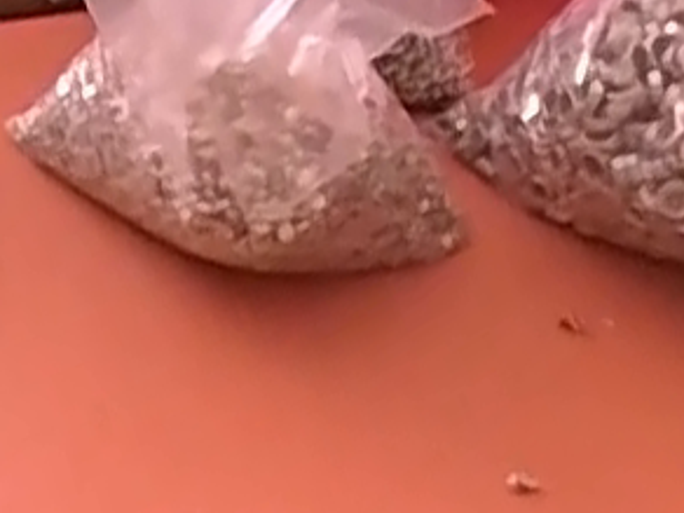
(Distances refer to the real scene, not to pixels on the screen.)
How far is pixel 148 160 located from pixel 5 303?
8.0 cm

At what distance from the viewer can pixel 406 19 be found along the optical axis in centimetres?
47.6

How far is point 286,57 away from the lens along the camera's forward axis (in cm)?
43.2

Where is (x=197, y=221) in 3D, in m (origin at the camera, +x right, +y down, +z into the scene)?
(-0.045, -0.011, 0.463)

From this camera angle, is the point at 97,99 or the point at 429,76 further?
the point at 429,76

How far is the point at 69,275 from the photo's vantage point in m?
0.527

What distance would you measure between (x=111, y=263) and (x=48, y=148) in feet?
0.166

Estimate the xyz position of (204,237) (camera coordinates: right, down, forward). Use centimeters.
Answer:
(-4.3, -0.6, 47.0)

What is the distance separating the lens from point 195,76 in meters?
0.470

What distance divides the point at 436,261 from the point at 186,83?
117 mm

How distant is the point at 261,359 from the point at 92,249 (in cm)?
7.7

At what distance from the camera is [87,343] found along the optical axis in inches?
20.20

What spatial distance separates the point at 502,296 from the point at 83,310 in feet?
0.479

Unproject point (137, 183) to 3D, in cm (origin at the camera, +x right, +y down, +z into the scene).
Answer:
(-6.8, -2.4, 49.0)

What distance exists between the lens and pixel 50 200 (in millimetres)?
546

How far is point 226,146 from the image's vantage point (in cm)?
46.7

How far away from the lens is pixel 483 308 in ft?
1.676

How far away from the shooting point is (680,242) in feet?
1.633

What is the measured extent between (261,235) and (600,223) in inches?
5.33
